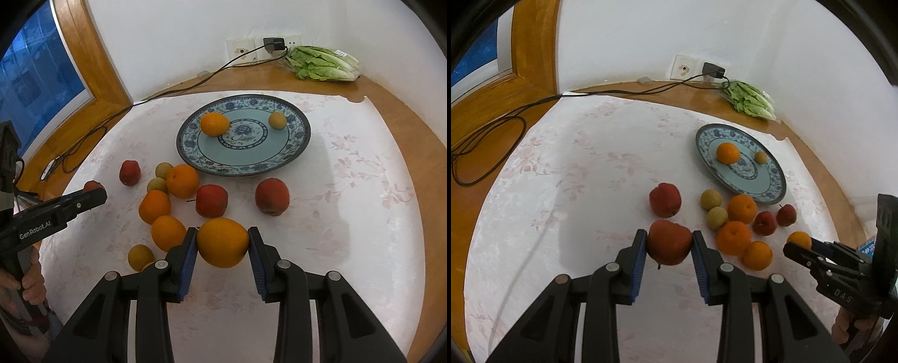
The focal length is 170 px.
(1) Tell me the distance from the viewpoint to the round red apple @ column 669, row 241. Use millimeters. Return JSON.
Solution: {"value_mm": 103}
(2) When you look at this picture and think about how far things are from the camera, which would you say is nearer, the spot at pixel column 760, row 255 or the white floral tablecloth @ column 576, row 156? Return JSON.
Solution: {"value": "spot at pixel column 760, row 255"}
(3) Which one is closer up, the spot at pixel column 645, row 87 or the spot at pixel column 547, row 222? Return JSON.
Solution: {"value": "spot at pixel column 547, row 222"}
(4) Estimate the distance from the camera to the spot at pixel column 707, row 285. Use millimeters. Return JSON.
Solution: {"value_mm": 70}
